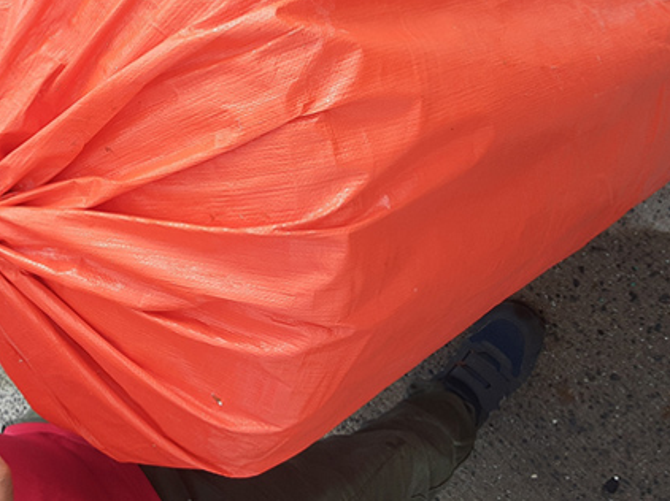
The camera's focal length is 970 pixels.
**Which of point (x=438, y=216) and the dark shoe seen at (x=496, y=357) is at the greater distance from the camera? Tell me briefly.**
The dark shoe seen at (x=496, y=357) is the more distant one.

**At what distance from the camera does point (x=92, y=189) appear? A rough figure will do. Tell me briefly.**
Roughly 97 cm.

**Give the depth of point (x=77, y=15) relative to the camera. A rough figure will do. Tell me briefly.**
I'd estimate 98 cm.

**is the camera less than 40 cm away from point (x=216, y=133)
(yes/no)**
No.

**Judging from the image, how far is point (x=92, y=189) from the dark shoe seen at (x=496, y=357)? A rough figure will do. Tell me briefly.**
roughly 92 cm

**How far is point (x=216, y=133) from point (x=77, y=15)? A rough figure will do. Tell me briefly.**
approx 19 cm

